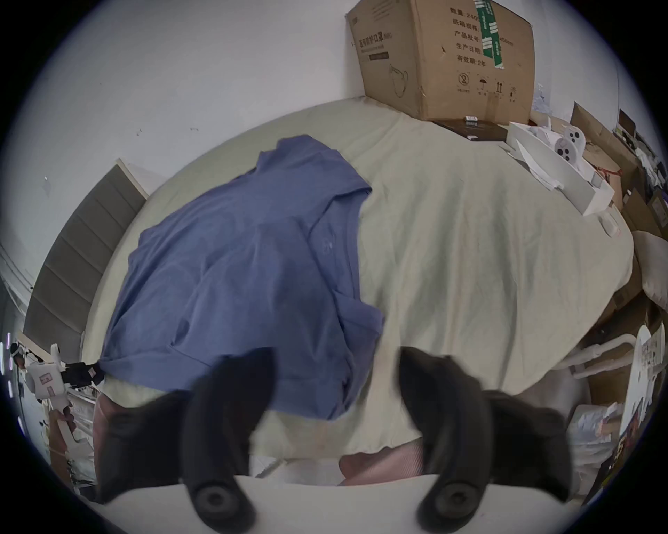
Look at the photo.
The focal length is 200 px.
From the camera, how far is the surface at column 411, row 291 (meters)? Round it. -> 0.18 m
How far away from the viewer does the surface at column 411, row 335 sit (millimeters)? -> 157 mm
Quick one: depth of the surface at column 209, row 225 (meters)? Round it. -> 0.32 m
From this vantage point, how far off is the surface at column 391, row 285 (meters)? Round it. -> 0.19 m
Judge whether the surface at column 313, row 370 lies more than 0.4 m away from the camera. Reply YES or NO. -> NO
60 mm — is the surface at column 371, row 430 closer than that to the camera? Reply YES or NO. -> NO
